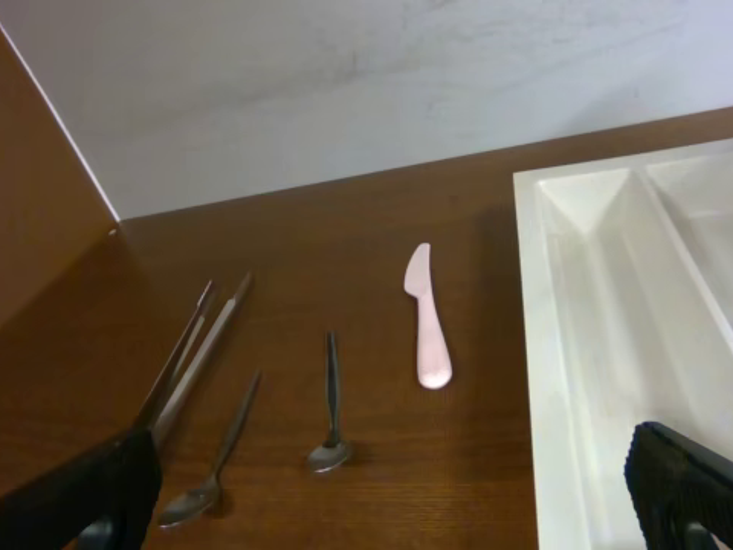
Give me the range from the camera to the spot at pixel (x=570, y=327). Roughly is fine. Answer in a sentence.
It's 31 centimetres away.
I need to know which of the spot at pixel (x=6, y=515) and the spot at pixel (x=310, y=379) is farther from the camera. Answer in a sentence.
The spot at pixel (x=310, y=379) is deeper.
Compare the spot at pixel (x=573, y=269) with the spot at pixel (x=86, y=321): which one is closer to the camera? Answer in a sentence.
The spot at pixel (x=573, y=269) is closer.
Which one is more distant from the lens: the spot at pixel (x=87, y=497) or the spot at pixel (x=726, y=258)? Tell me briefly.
The spot at pixel (x=726, y=258), by depth.
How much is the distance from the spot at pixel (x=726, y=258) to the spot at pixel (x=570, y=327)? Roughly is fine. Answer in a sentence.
It's about 12 centimetres.
